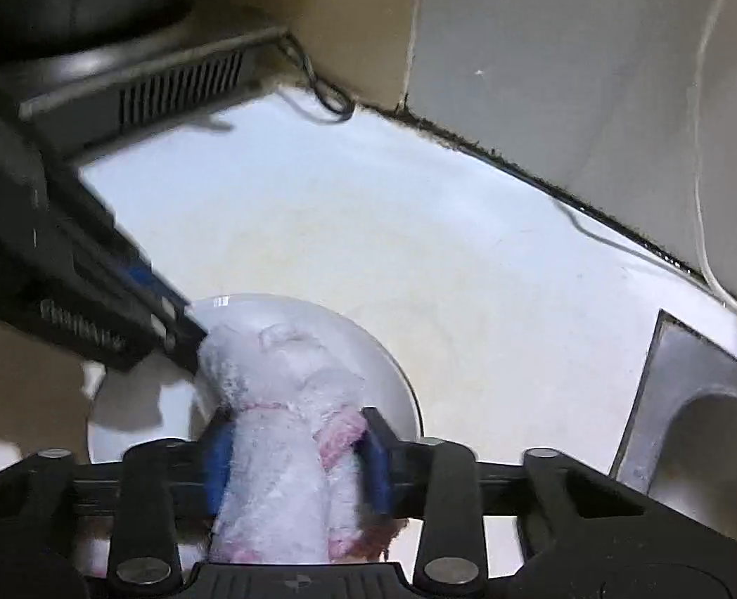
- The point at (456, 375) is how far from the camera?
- 297 mm or so.
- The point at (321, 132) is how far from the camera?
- 478 mm or so.
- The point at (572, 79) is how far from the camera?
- 398 mm or so.
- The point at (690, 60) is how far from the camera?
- 325 mm or so.
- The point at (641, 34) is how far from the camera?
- 339 mm or so.
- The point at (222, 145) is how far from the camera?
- 439 mm or so.
